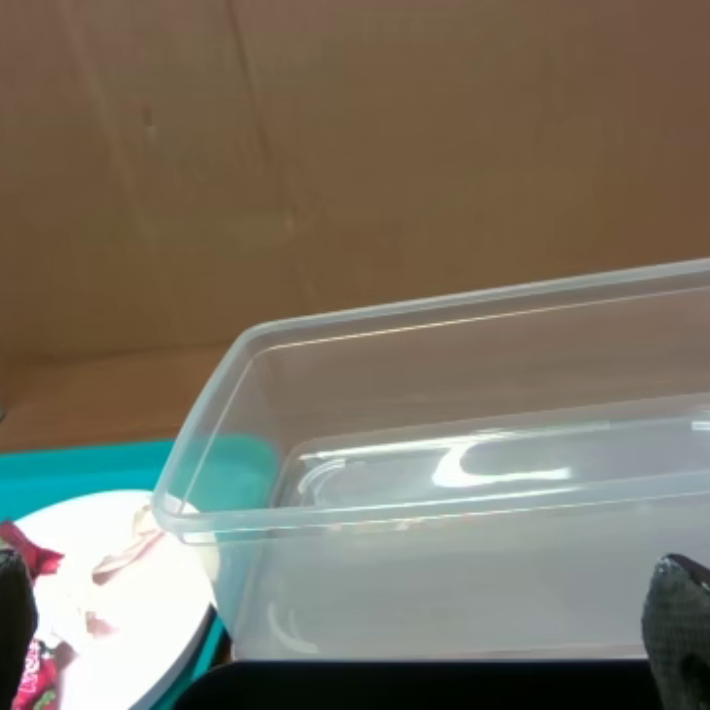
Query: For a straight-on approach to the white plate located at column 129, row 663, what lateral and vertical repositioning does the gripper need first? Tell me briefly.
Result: Correction is 10.2 cm left and 19.5 cm down.
